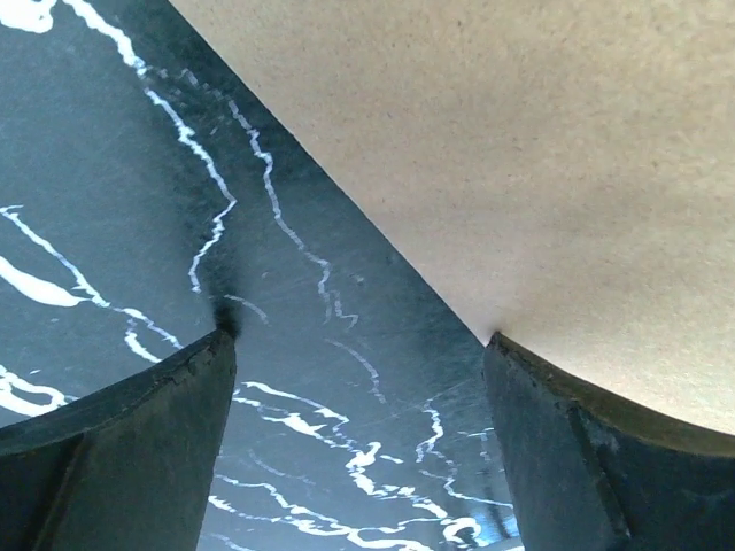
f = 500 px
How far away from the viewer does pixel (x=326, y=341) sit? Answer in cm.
15.3 centimetres.

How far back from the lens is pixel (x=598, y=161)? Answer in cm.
10.9 centimetres.

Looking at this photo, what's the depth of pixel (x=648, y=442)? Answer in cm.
6.7 centimetres.

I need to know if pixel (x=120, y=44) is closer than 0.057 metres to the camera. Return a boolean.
False

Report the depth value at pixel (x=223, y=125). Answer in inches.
4.0 inches.

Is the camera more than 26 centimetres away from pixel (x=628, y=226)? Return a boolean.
False

